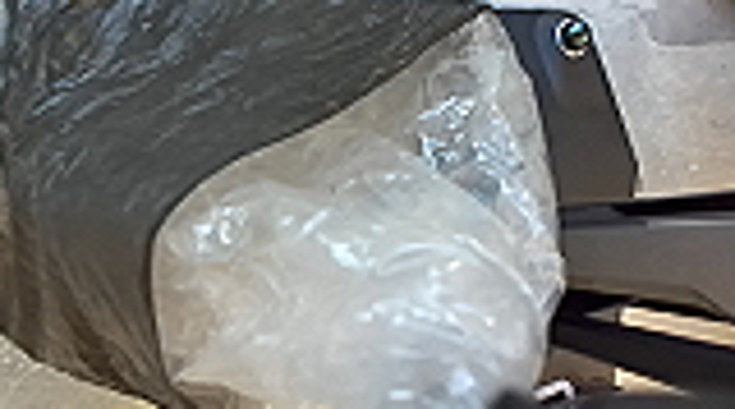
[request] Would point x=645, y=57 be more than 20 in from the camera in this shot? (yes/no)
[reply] Yes.
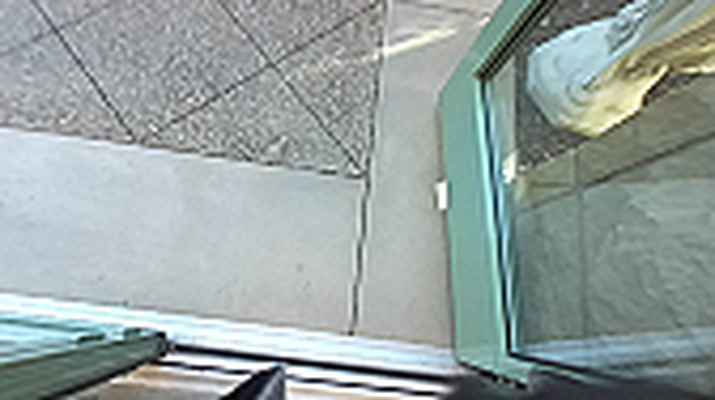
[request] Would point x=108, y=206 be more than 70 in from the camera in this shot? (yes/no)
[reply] No.
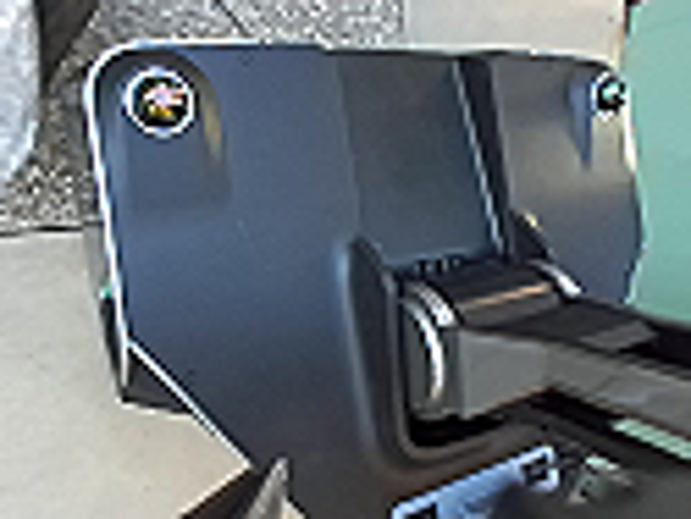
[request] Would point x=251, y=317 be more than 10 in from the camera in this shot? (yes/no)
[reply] Yes.
